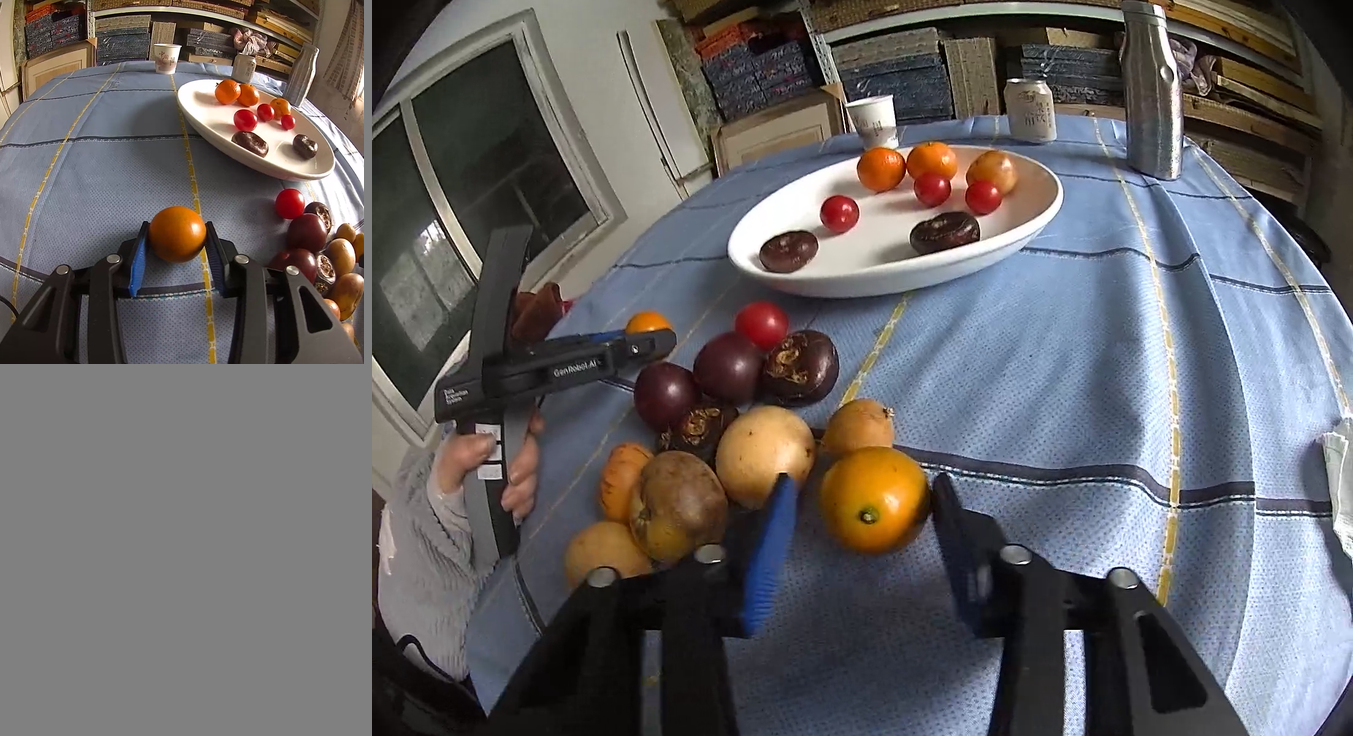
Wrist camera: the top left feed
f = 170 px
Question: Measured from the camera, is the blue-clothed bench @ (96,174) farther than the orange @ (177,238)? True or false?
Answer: true

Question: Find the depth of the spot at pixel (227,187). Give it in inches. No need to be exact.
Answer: around 6 inches

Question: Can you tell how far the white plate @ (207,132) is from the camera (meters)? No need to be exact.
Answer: around 0.16 meters

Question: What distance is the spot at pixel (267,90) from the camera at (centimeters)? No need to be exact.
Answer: around 43 centimeters

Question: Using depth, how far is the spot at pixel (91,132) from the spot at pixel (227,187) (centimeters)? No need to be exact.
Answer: around 18 centimeters

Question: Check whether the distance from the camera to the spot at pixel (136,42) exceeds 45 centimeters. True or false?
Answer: true

